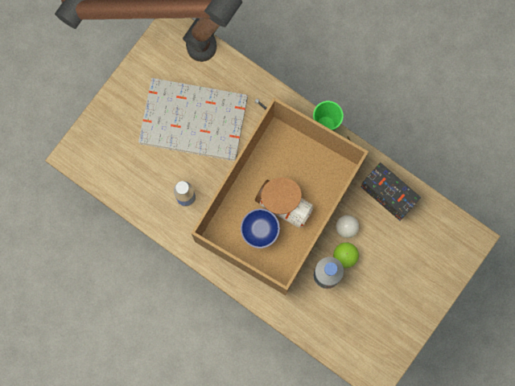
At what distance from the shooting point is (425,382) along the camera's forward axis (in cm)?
352.7

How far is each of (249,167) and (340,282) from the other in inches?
14.42

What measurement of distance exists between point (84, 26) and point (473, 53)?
49.79 inches

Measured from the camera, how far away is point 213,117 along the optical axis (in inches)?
112.62

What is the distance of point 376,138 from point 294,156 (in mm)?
844

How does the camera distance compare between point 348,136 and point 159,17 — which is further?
point 348,136

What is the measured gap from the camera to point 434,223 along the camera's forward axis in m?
2.84

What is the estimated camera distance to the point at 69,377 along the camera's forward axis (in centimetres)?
353.1

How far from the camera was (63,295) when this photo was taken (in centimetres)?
357.3

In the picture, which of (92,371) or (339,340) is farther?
(92,371)

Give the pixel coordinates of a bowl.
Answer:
[260, 228]

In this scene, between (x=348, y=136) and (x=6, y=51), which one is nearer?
(x=348, y=136)

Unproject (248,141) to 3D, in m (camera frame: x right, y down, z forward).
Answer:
(-0.022, -0.123, 2.701)

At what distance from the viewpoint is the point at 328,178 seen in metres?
2.85

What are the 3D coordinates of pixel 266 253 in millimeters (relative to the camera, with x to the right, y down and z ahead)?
(23, 150, 2824)

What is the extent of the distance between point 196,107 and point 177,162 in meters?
0.14

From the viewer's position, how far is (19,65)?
3.70 m

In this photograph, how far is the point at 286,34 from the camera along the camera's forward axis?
371.2 centimetres
